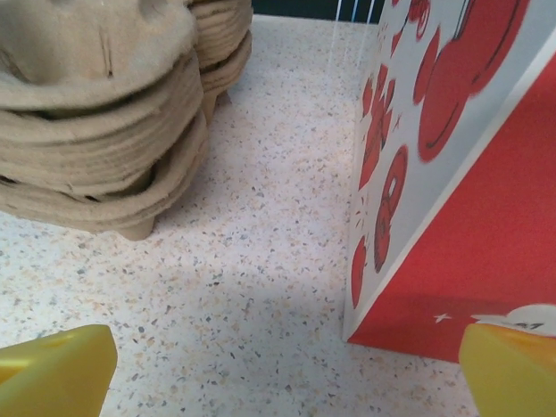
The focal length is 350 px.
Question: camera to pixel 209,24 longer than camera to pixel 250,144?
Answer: No

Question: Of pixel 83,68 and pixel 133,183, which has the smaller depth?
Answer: pixel 133,183

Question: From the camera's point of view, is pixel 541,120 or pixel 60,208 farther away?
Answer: pixel 60,208

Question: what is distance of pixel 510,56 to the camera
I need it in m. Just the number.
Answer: 0.068

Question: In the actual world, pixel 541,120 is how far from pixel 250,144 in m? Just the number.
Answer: 0.213

